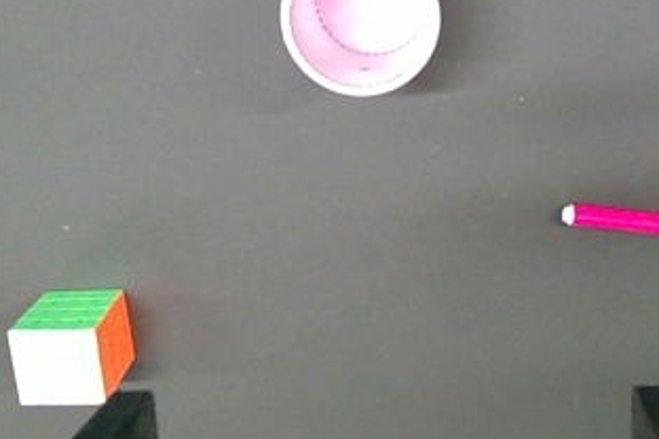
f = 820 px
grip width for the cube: 0.086 m
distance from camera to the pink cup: 0.555 m
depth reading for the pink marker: 0.594 m
